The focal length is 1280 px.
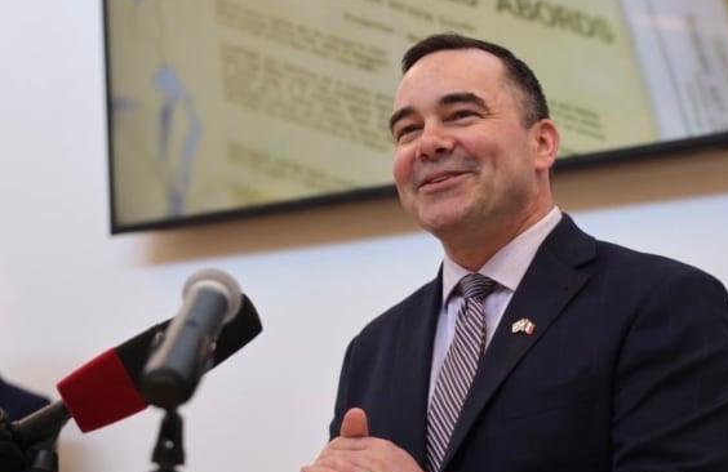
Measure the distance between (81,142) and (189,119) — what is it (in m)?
0.52

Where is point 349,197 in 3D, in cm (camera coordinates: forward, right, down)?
(317, -4, -9)

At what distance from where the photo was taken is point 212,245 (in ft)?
11.6

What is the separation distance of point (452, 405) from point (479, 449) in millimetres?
109

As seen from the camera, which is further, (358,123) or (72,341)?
(72,341)

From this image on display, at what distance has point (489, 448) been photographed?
180cm

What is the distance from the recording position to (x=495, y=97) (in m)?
2.06

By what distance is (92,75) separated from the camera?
392 centimetres

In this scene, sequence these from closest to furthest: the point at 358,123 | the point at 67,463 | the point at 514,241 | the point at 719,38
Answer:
the point at 514,241
the point at 719,38
the point at 358,123
the point at 67,463

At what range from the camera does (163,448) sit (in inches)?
49.2

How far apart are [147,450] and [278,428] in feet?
1.70

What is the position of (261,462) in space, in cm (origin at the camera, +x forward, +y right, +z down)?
(337, -27, 60)

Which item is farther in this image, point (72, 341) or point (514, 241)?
point (72, 341)

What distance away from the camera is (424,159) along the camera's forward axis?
2.06m

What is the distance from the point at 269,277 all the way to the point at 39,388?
3.35 ft

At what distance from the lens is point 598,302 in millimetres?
1847

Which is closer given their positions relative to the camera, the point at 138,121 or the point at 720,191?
the point at 720,191

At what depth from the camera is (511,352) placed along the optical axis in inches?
72.5

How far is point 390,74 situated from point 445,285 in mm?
1162

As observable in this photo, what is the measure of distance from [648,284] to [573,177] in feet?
3.33

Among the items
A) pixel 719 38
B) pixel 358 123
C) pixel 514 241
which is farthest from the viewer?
pixel 358 123

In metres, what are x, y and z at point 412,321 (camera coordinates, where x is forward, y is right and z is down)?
(2.12, 0.08, 0.14)

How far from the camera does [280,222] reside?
11.1 feet
